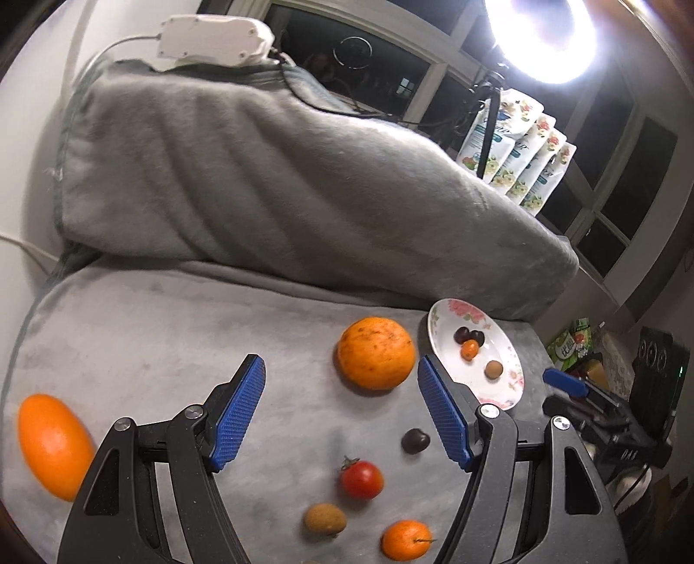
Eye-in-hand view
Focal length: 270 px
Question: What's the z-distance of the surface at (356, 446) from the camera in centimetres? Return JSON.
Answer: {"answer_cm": 19.9}

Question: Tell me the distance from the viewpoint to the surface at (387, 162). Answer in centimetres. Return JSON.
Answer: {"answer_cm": 21.1}

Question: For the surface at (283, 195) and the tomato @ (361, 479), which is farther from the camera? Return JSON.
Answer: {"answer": "surface at (283, 195)"}

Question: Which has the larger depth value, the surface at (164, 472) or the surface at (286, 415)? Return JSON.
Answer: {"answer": "surface at (286, 415)"}

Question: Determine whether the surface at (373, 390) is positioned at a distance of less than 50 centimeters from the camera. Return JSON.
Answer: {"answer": true}

